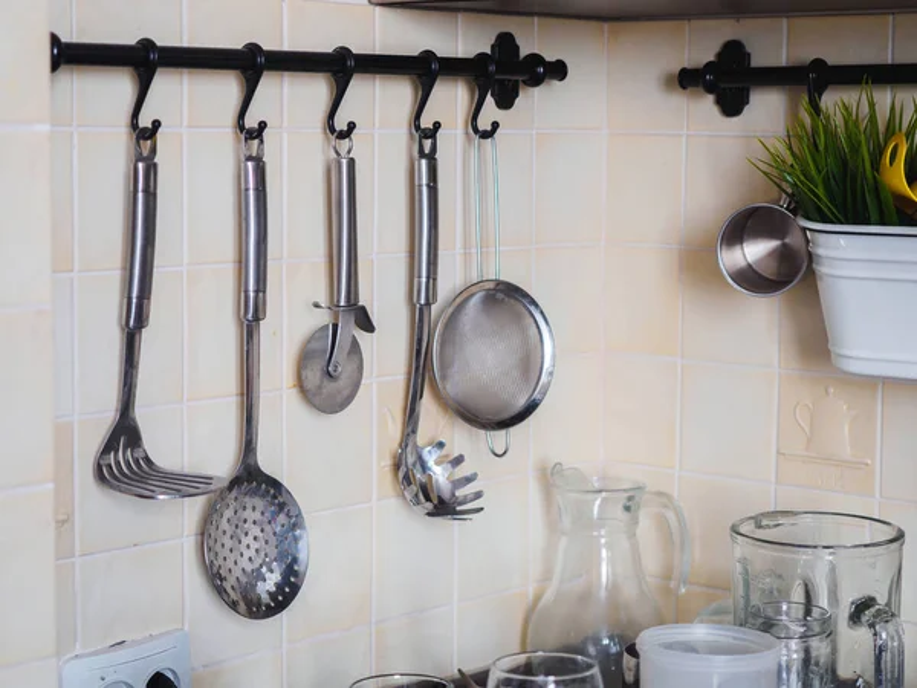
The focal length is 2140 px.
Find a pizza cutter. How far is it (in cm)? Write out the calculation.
Location: (346, 308)
Opposite edges: (330, 412), (352, 139)
Size in the image = √((352 − 330)² + (412 − 139)²) = 274 px
Real size ≈ 20.7 cm
Depth = focal length × real size / size in the image = 2140 × 20.7 / 274 = 161.7 cm
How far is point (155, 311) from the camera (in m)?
1.527
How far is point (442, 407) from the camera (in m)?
1.719
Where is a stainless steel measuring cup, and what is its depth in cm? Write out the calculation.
Location: (763, 249)
Opposite edges: (758, 295), (767, 204)
Size in the image = √((767 − 758)² + (295 − 204)²) = 91 px
Real size ≈ 7.3 cm
Depth = focal length × real size / size in the image = 2140 × 7.3 / 91 = 171.7 cm
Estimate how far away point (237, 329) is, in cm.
157.0
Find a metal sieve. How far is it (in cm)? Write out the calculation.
Location: (494, 341)
Opposite edges: (479, 136), (497, 454)
Size in the image = √((497 − 479)² + (454 − 136)²) = 319 px
Real size ≈ 25.5 cm
Depth = focal length × real size / size in the image = 2140 × 25.5 / 319 = 171.1 cm
